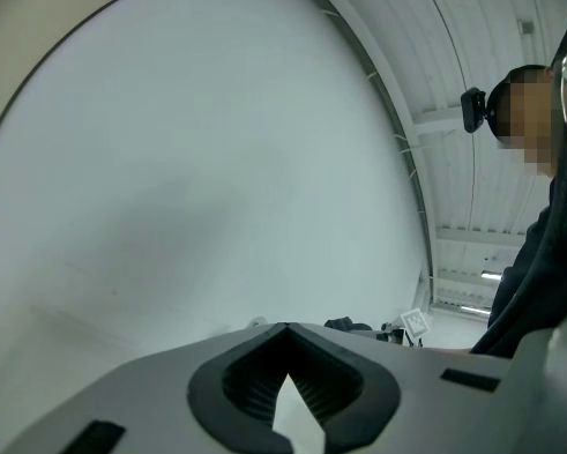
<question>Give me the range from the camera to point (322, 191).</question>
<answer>Roughly 74.1 centimeters</answer>
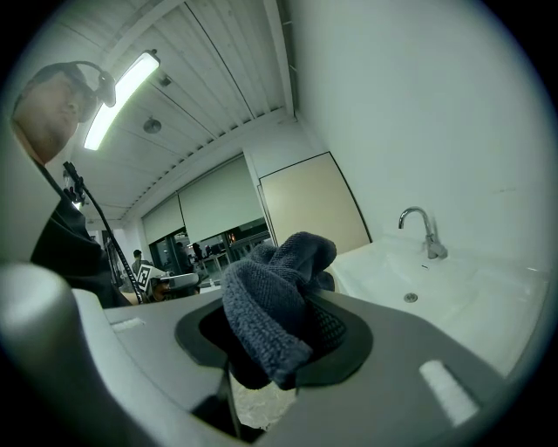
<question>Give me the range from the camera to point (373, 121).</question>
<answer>Roughly 57.6 centimeters</answer>
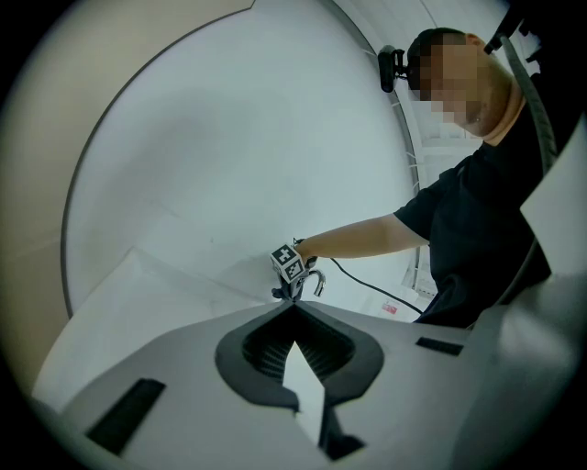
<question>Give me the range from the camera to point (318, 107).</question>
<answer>Roughly 47.7 centimeters</answer>
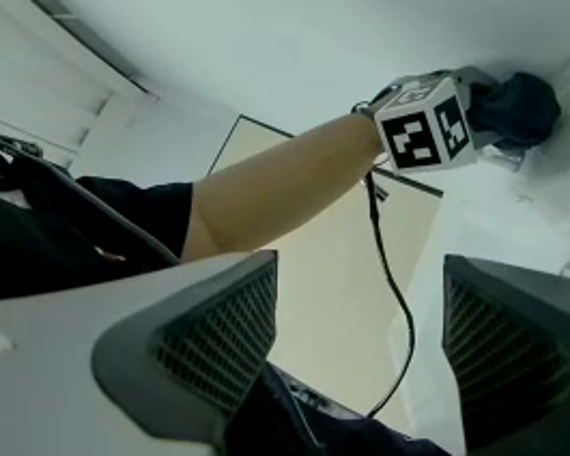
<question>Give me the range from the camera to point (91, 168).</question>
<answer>Roughly 226.0 centimeters</answer>
